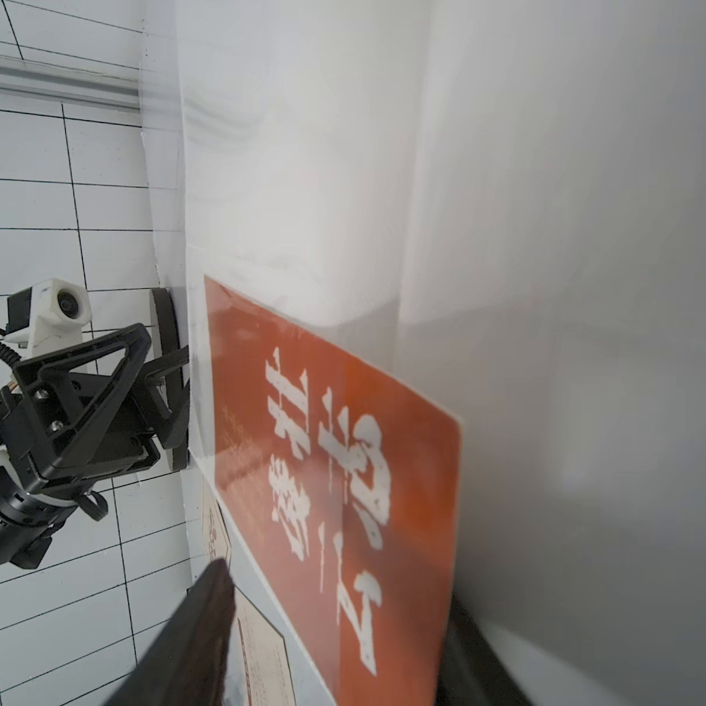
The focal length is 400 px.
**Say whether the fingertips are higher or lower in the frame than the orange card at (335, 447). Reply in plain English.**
The fingertips are lower in the frame.

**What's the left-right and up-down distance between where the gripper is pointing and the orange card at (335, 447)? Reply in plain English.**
I'd say 0.3 cm to the right and 2.8 cm up.

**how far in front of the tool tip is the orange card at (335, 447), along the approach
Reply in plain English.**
Still 1.1 cm.

